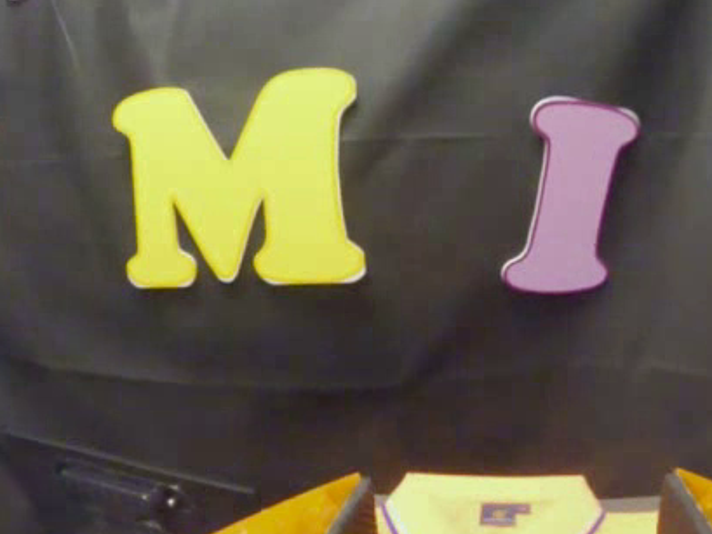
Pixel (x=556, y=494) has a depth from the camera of 380 millimeters.
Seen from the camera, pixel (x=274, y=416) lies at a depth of 790 millimeters.
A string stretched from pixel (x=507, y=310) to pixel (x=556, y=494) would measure 348 millimeters.
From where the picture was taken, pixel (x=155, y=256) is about 770 millimeters away.
